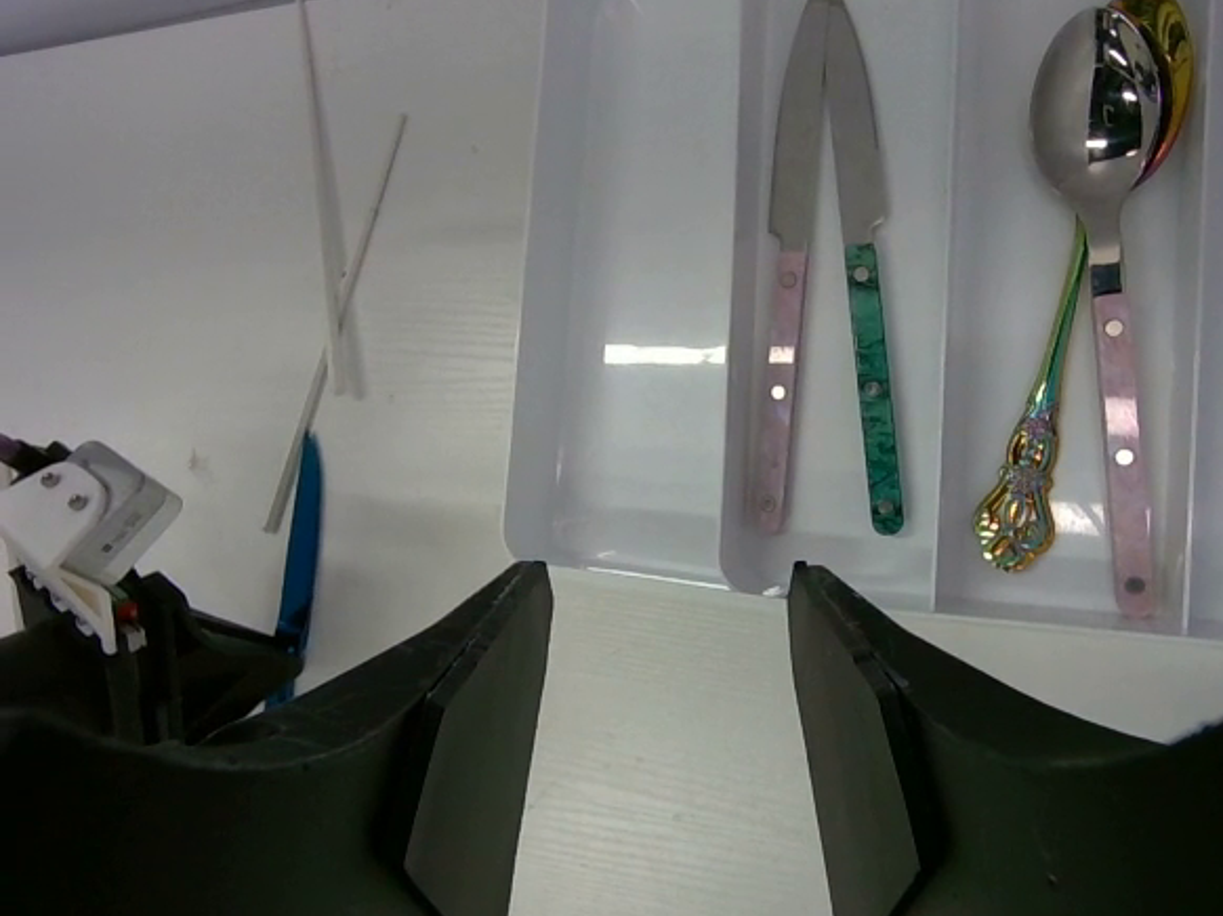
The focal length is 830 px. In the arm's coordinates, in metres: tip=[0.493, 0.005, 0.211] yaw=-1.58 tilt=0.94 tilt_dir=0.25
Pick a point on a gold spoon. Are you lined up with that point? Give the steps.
Gold spoon: at (1041, 469)
Going straight down, the gripper lands at: (841, 532)
Error right in the image ≈ 0.076 m
Error up in the image ≈ 0.024 m
Image right, in the arm's axes = (cos(yaw), sin(yaw)) = (cos(-1.58), sin(-1.58)) = (-0.009, -1.000)
Image up, in the arm's axes = (-sin(yaw), cos(yaw)) = (1.000, -0.009)
Move = error right × image right + error up × image up = 0.076 × (-0.009, -1.000) + 0.024 × (1.000, -0.009) = (0.023, -0.076) m
New position = tip + move = (0.493, 0.005) + (0.023, -0.076) = (0.516, -0.071) m
Length of the move = √(0.023² + (-0.076)²) = 0.079 m
Lined up (within 0.02 m)? 0.079 ≥ 0.02, so no
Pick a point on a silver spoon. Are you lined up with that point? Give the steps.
Silver spoon: at (1112, 385)
Going straight down, the gripper lands at: (841, 532)
Error right in the image ≈ 0.100 m
Error up in the image ≈ 0.054 m
Image right, in the arm's axes = (cos(yaw), sin(yaw)) = (cos(-1.58), sin(-1.58)) = (-0.009, -1.000)
Image up, in the arm's axes = (-sin(yaw), cos(yaw)) = (1.000, -0.009)
Move = error right × image right + error up × image up = 0.100 × (-0.009, -1.000) + 0.054 × (1.000, -0.009) = (0.053, -0.100) m
New position = tip + move = (0.493, 0.005) + (0.053, -0.100) = (0.546, -0.095) m
Length of the move = √(0.053² + (-0.100)²) = 0.113 m
Lined up (within 0.02 m)? 0.113 ≥ 0.02, so no
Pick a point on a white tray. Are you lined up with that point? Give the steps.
White tray: at (631, 448)
Going straight down, the gripper lands at: (841, 532)
Error right in the image ≈ -0.093 m
Error up in the image ≈ 0.037 m
Image right, in the arm's axes = (cos(yaw), sin(yaw)) = (cos(-1.58), sin(-1.58)) = (-0.009, -1.000)
Image up, in the arm's axes = (-sin(yaw), cos(yaw)) = (1.000, -0.009)
Move = error right × image right + error up × image up = -0.093 × (-0.009, -1.000) + 0.037 × (1.000, -0.009) = (0.038, 0.093) m
New position = tip + move = (0.493, 0.005) + (0.038, 0.093) = (0.531, 0.098) m
Length of the move = √(0.038² + 0.093²) = 0.100 m
Lined up (within 0.02 m)? 0.100 ≥ 0.02, so no
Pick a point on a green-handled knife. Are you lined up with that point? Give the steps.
Green-handled knife: at (866, 364)
Going straight down, the gripper lands at: (841, 532)
Error right in the image ≈ 0.012 m
Error up in the image ≈ 0.066 m
Image right, in the arm's axes = (cos(yaw), sin(yaw)) = (cos(-1.58), sin(-1.58)) = (-0.009, -1.000)
Image up, in the arm's axes = (-sin(yaw), cos(yaw)) = (1.000, -0.009)
Move = error right × image right + error up × image up = 0.012 × (-0.009, -1.000) + 0.066 × (1.000, -0.009) = (0.066, -0.013) m
New position = tip + move = (0.493, 0.005) + (0.066, -0.013) = (0.559, -0.008) m
Length of the move = √(0.066² + (-0.013)²) = 0.067 m
Lined up (within 0.02 m)? 0.067 ≥ 0.02, so no
